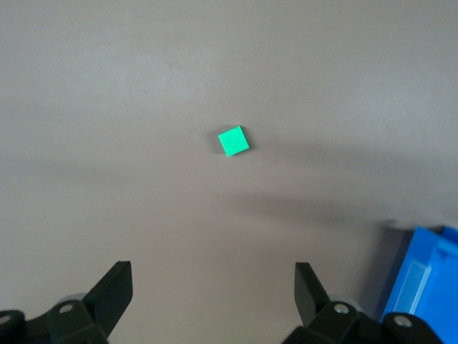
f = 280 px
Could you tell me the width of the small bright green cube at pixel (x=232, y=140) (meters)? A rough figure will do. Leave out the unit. 0.04
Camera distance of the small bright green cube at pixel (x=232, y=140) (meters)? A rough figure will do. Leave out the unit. 0.42
